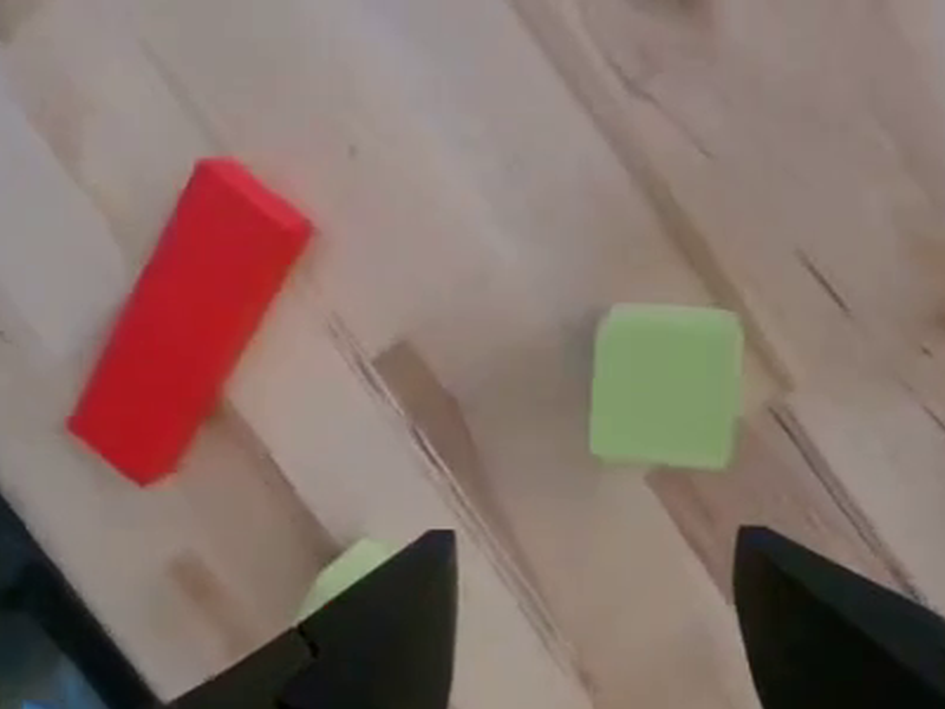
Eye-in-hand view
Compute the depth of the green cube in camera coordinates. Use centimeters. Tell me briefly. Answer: 15.6 centimetres, roughly.
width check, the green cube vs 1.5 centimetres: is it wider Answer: yep
